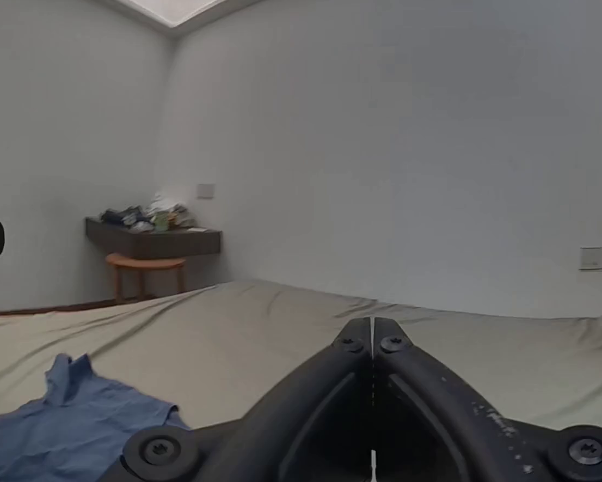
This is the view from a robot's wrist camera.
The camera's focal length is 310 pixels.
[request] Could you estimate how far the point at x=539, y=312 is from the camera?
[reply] about 39.3 inches
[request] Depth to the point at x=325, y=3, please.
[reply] about 57.3 inches
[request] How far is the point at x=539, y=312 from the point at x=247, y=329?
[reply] about 45.1 inches
